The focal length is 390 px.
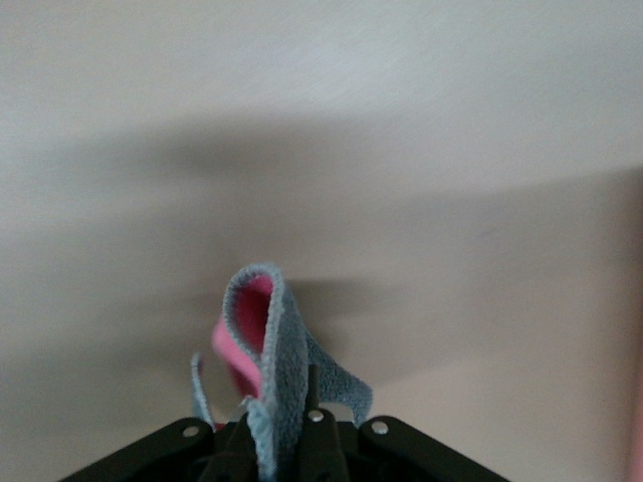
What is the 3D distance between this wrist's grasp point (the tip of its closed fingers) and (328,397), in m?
0.028

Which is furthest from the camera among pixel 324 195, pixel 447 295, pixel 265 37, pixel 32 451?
pixel 32 451

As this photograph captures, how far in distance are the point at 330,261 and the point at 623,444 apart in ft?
0.938

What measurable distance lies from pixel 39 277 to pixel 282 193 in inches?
6.37

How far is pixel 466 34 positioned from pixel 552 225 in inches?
5.09

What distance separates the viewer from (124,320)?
0.253m

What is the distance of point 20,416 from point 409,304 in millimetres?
282

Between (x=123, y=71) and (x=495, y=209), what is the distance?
23.0 centimetres

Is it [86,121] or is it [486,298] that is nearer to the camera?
[86,121]

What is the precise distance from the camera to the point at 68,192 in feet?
0.741

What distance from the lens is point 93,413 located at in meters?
0.273

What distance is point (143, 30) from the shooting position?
0.664 ft

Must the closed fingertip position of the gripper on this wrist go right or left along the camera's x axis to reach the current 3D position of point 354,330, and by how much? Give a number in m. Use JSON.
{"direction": "right", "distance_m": 0.031}

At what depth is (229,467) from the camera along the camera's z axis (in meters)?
0.088

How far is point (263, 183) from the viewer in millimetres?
230

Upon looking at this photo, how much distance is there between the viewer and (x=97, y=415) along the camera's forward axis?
0.899 ft

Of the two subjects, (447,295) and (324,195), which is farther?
(447,295)

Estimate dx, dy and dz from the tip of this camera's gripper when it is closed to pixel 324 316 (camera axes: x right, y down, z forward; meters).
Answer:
(0.011, -0.010, 0.096)

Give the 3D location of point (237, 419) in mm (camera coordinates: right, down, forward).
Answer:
(-28, 57, 126)

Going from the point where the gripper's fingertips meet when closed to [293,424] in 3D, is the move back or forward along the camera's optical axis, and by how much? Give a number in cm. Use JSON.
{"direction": "back", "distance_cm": 4.8}

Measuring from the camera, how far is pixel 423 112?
0.223 meters

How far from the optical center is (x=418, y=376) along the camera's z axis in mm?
278

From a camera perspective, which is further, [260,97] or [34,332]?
[34,332]

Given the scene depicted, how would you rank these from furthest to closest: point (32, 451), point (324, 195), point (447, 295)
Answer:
point (32, 451) > point (447, 295) > point (324, 195)

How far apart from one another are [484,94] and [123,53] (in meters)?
0.200

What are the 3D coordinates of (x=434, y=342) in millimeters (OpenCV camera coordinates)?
(77, 70, 270)

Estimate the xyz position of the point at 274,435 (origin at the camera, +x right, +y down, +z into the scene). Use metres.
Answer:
(-0.014, 0.053, 0.107)
